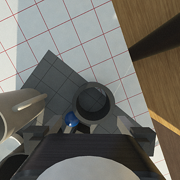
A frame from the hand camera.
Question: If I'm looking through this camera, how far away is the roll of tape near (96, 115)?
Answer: The camera is 8.3 inches from the roll of tape.

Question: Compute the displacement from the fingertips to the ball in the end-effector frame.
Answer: That's 1.7 inches left, 1.0 inches down and 2.0 inches forward.

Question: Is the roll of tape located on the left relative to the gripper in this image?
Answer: No.

